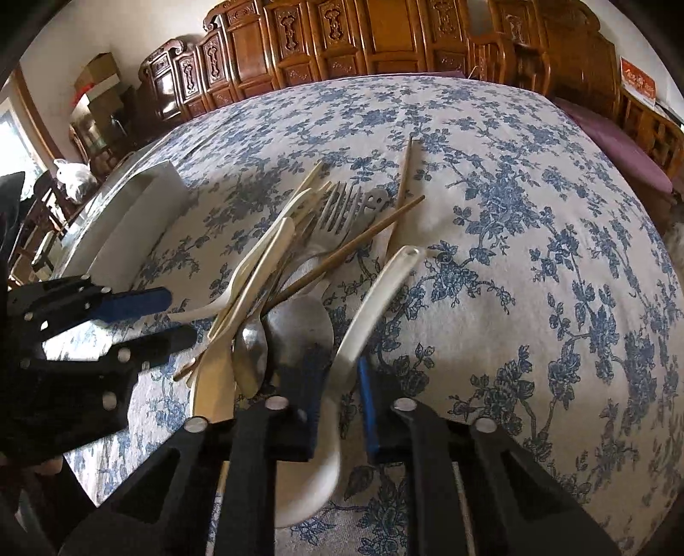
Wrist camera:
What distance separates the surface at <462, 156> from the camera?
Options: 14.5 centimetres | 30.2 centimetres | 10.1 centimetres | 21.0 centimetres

21.0 centimetres

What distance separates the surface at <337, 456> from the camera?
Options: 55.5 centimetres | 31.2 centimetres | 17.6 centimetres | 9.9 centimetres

9.9 centimetres

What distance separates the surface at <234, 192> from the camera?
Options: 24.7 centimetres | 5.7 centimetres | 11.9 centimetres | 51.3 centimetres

24.7 centimetres

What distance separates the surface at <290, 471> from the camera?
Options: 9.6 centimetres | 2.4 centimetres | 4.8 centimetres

9.6 centimetres

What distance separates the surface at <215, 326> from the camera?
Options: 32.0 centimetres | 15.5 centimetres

15.5 centimetres

